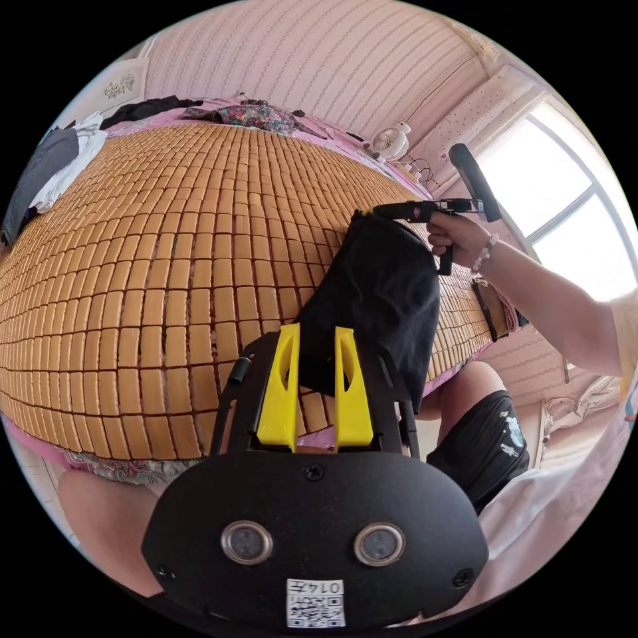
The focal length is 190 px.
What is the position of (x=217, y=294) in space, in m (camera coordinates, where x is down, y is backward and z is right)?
(-0.030, -0.164, -0.103)

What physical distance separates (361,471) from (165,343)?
0.170m

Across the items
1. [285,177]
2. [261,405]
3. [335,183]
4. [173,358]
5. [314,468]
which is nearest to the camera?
[314,468]

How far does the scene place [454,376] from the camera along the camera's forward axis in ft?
1.184

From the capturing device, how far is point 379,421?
0.066m

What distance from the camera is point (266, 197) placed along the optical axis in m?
0.252

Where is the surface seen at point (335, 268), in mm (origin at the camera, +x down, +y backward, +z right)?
(-65, -210, 14)

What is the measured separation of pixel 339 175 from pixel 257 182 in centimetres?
28.1

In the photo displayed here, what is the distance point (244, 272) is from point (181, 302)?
7.2cm

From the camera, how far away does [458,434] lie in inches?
9.56

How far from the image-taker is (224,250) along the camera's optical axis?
0.606 ft

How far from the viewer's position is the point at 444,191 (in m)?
1.198

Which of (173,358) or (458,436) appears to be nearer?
(173,358)

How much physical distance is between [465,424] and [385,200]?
602mm

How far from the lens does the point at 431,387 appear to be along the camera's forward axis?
290 millimetres

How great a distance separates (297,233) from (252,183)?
14.0 cm

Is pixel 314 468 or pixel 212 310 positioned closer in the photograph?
pixel 314 468

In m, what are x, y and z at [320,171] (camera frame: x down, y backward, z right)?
(-0.387, -0.381, -0.005)

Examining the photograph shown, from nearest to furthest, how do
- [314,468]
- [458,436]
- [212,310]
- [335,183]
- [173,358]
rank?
1. [314,468]
2. [173,358]
3. [212,310]
4. [458,436]
5. [335,183]

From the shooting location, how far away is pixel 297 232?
24.5 centimetres

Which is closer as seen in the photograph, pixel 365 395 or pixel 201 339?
pixel 365 395

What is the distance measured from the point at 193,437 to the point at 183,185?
0.330 meters

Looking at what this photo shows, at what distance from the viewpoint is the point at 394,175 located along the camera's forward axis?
2.497 ft
